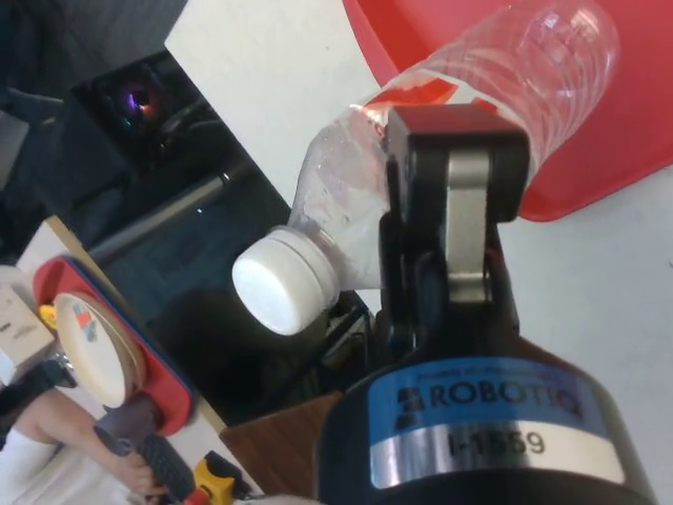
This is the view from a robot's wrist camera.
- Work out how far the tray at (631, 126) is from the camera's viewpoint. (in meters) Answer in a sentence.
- Along the camera's viewing axis, the tray at (631, 126) is 0.41 m out.
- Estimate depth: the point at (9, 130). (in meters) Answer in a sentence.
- The depth of the point at (9, 130) is 1.94 m.
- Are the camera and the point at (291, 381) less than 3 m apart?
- yep
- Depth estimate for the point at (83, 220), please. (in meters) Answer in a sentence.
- The point at (83, 220) appears at a camera distance of 1.56 m.
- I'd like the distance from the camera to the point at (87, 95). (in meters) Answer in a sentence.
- By my estimate, the point at (87, 95) is 1.34 m from the camera.
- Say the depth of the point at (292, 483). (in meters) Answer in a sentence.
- The point at (292, 483) appears at a camera distance of 1.07 m.
